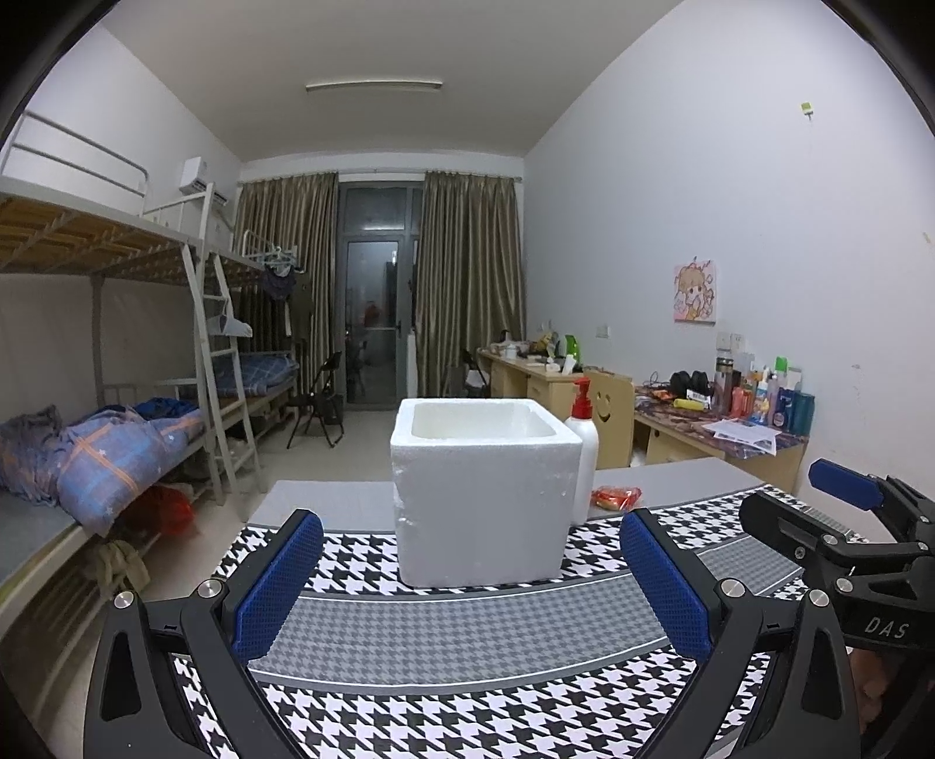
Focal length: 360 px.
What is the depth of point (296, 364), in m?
3.379
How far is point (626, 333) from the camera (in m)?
2.090
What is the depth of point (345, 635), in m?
0.259
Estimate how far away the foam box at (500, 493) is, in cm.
33.4
